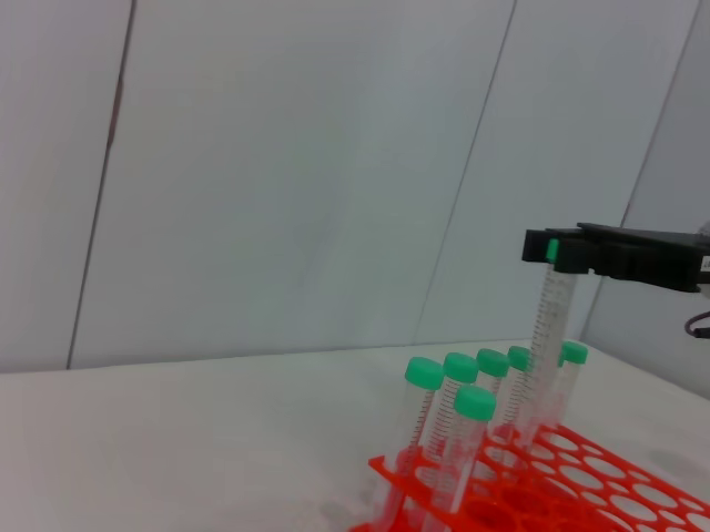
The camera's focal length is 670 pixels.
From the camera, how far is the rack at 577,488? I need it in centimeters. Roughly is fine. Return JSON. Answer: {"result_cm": 43}
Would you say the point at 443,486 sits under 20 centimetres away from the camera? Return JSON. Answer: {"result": false}
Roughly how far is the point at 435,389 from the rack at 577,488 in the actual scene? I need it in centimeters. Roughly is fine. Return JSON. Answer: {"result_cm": 13}
